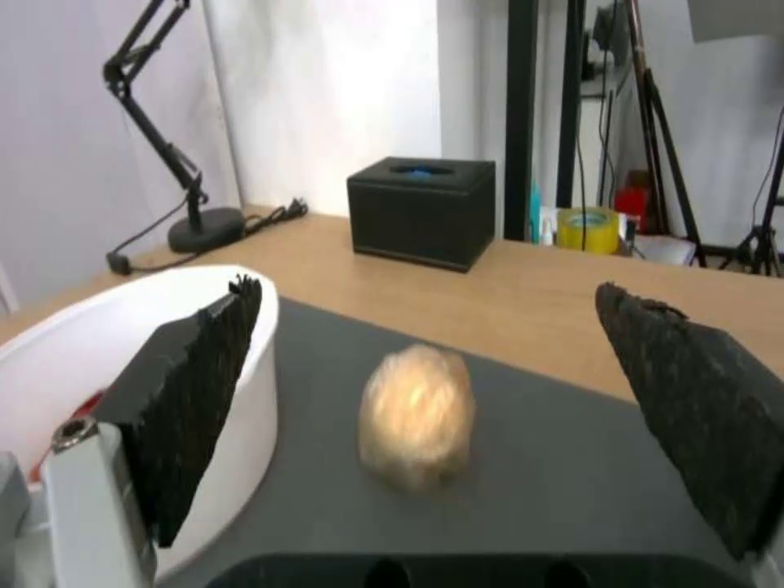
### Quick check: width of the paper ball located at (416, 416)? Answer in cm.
About 8.6 centimeters.

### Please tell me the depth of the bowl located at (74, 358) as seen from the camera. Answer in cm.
Roughly 35.1 centimeters from the viewpoint.

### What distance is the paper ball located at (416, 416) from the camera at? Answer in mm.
Looks like 282 millimeters.

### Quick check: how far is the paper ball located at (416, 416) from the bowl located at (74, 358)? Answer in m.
Around 0.309 meters.

